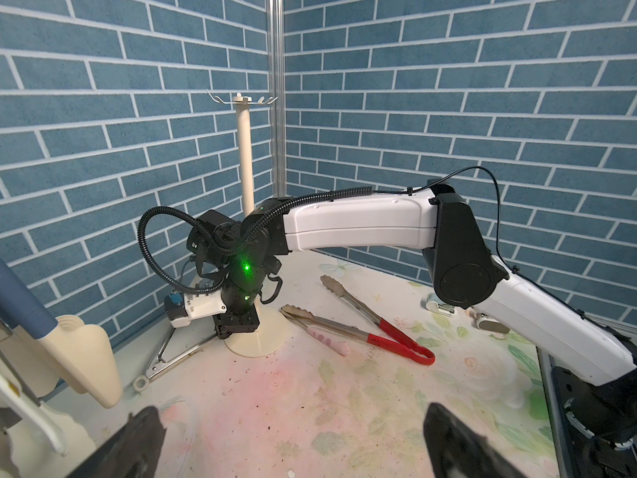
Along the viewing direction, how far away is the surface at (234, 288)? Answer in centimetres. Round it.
38
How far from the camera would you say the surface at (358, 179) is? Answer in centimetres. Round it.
80
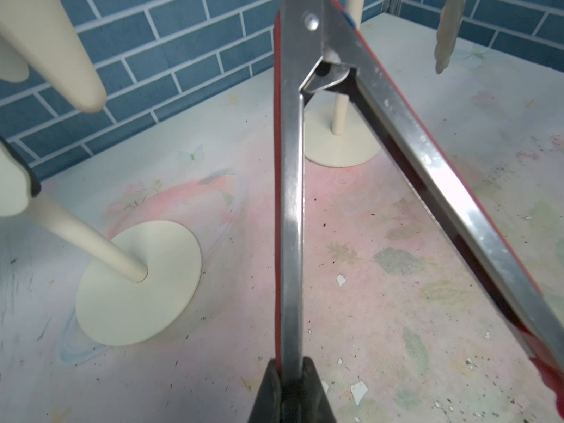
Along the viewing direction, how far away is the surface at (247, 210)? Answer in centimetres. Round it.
31
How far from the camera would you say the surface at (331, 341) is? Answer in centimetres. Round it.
22
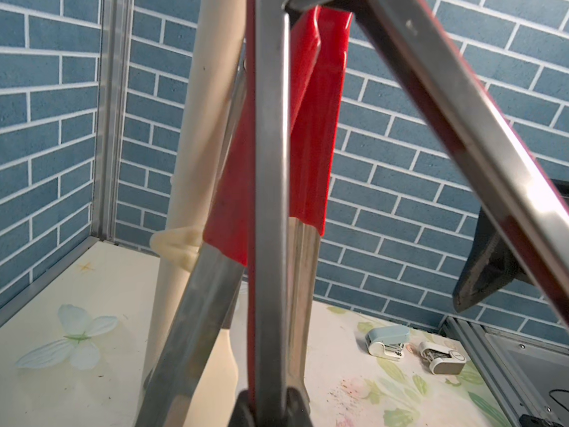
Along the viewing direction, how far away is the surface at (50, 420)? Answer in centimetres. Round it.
33
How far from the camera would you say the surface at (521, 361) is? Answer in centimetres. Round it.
67
